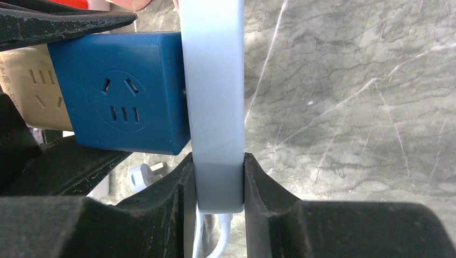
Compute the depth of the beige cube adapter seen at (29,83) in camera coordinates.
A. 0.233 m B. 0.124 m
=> B.
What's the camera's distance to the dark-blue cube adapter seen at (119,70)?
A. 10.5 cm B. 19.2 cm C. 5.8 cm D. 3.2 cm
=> A.
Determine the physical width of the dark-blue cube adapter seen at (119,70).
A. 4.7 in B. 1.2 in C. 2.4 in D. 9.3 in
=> C.
